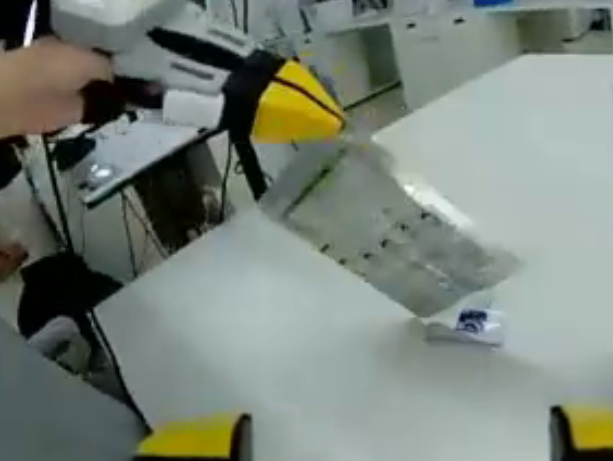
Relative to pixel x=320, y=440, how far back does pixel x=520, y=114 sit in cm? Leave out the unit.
39.0
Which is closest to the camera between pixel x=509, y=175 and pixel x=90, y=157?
pixel x=509, y=175
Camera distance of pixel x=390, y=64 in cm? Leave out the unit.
389.6
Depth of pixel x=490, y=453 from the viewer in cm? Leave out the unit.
23.0
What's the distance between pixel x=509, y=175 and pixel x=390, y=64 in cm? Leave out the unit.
371.2
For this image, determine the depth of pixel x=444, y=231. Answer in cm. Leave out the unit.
27.3
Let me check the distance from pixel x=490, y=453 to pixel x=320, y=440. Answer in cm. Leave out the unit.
11.2
